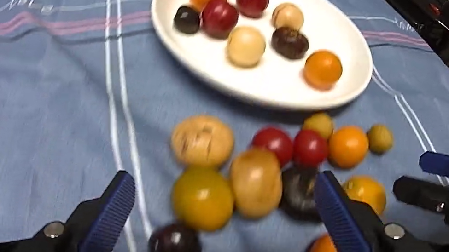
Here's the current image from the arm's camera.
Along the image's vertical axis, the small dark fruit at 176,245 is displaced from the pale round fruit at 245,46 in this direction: down.
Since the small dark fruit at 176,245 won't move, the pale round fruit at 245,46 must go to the left in the image to meet it.
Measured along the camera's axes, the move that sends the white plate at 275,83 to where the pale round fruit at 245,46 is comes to 3 centimetres to the left, 3 centimetres up and 1 centimetre back.
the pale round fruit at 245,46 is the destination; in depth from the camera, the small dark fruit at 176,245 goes farther
